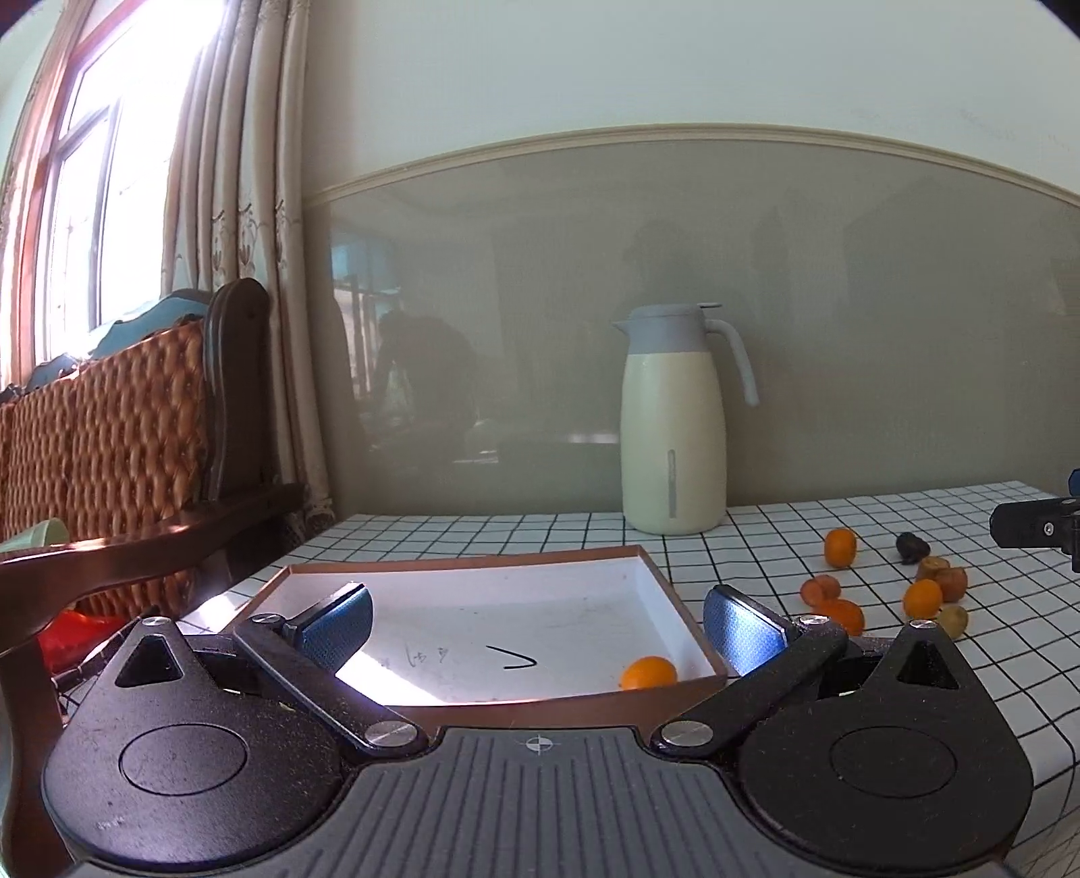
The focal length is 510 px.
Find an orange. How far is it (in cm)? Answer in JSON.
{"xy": [650, 672], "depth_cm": 29.1}
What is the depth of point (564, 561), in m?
0.443
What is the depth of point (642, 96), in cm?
62.6
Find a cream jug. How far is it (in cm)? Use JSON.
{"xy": [673, 434], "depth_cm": 56.5}
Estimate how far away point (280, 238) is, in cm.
70.3
